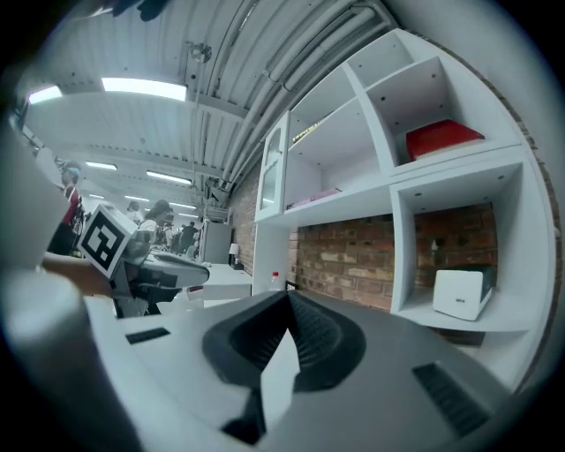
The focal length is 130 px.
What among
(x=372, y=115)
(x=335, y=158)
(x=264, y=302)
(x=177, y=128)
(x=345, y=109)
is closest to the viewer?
(x=264, y=302)

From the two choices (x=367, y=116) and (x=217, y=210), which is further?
(x=217, y=210)

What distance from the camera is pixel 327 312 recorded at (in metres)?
0.07

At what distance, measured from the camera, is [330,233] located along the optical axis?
2.350 feet

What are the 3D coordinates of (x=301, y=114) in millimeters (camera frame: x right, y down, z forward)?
(91, -672, 663)

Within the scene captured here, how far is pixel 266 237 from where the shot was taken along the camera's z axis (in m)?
0.81

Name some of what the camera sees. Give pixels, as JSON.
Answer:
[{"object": "white box", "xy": [459, 294]}]

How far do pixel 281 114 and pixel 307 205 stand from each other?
4.734 feet

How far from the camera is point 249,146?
1766mm

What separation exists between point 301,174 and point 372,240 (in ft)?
1.49

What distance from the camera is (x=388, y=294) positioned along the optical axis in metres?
0.42

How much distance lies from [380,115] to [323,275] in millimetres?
771

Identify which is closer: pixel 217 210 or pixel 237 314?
pixel 237 314

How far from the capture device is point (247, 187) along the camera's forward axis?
2395 mm

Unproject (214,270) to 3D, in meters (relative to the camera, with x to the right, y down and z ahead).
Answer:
(-1.061, 0.659, 1.767)

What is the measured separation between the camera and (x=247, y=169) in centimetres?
256.2

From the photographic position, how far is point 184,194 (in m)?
3.93

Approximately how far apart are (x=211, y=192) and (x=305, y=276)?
380.3 cm
